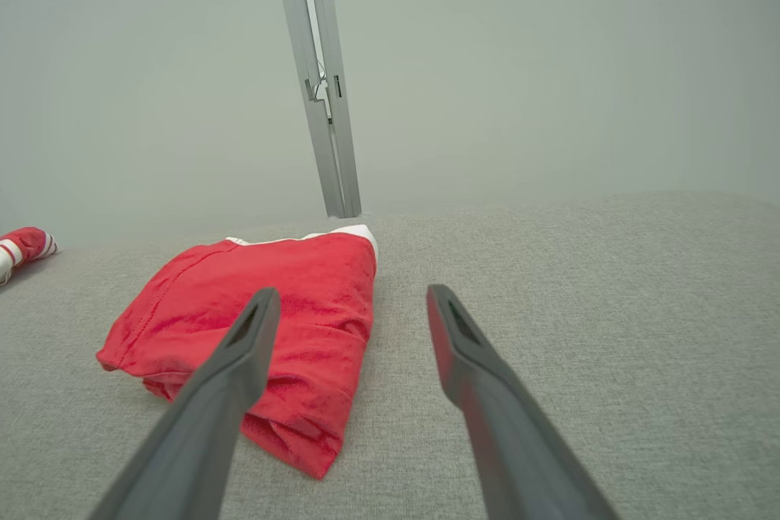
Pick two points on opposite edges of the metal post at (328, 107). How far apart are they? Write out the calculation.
Actual span ~ 8.0 cm
Edges: (305, 111), (347, 104)
Apparent span = sqrt((347 - 305)**2 + (111 - 104)**2) = 43 px
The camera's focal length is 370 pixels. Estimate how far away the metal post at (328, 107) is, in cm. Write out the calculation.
Distance = focal length * actual span / apparent span = 370 * 8.0 / 43 = 68.8 cm
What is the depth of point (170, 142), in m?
0.749
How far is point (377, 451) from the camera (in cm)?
19.6
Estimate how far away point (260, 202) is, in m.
0.796
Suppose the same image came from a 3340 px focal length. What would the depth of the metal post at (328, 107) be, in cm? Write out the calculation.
Distance = focal length * actual span / apparent span = 3340 * 8.0 / 43 = 621.4 cm
